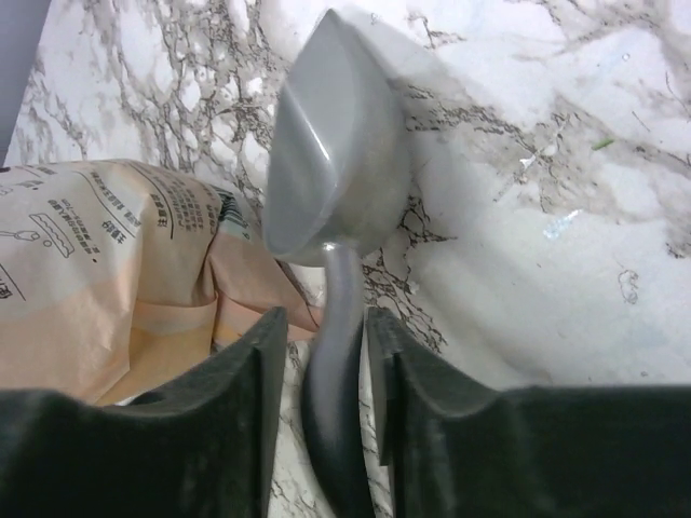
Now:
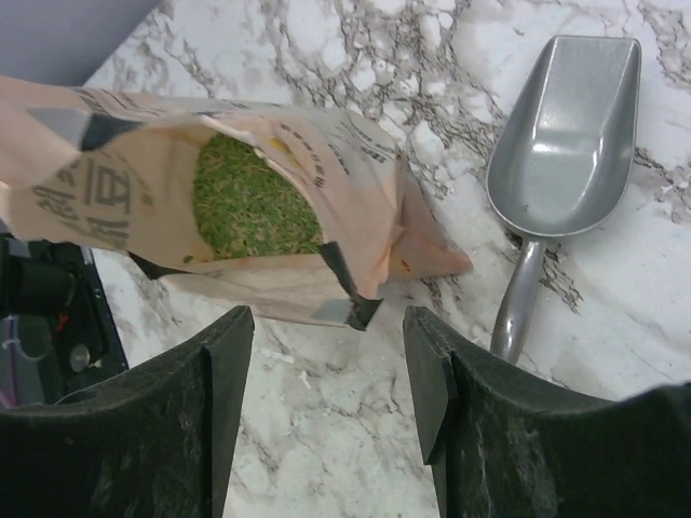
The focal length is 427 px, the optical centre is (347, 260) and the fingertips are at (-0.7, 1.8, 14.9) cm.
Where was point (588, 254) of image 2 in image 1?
[444, 277]
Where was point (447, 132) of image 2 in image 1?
[271, 140]
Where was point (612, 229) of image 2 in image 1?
[466, 237]
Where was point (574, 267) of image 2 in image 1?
[430, 298]
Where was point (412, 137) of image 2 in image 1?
[242, 156]
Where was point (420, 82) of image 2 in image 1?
[239, 83]
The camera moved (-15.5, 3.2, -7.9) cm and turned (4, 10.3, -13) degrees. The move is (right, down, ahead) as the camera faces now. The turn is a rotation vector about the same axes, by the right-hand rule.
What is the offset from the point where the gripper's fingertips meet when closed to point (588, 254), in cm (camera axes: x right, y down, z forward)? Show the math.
Same point in image 1: (444, 277)
Lens distortion: small
With the camera's turn undone = (444, 277) rotated by (-4, -10.3, 13) degrees = (357, 319)
Disparity in x = 357 - 588 = -231 px
Pixels from centre = 357 - 347 = 10 px
Depth = (focal length · move right - pixels from centre · move ahead) / disparity = (427 · (-15.5) - 10 · (-7.9)) / (-231) = (-6618.5 - (-79)) / (-231) = -6539.5 / (-231) = 28.3 cm
Right of the camera ≈ 16.2 cm
Down from the camera ≈ -0.5 cm
From the fingertips = (right, down, depth) - fingertips = (16.2, -0.5, 28.3) - (-0.7, 1.8, 14.9) = (16.9, -2.3, 13.4) cm
Between the fingers? no
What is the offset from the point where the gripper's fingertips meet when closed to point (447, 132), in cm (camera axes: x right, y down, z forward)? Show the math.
Same point in image 1: (271, 140)
Lens distortion: small
With the camera's turn undone = (271, 140) rotated by (-4, -10.3, 13) degrees = (218, 144)
Disparity in x = 218 - 447 = -229 px
Pixels from centre = 218 - 347 = -129 px
Depth = (focal length · move right - pixels from centre · move ahead) / disparity = (427 · (-15.5) - (-129) · (-7.9)) / (-229) = (-6618.5 - 1019.1) / (-229) = -7637.6 / (-229) = 33.4 cm
Right of the camera = (x - centre x) · depth / focal length = (447 - 347) · 33.4 / 427 = 7.8 cm
Down from the camera = (y - centre y) · depth / focal length = (132 - 260) · 33.4 / 427 = -10.0 cm
From the fingertips = (right, down, depth) - fingertips = (7.8, -10.0, 33.4) - (-0.7, 1.8, 14.9) = (8.5, -11.8, 18.5) cm
Between the fingers? no
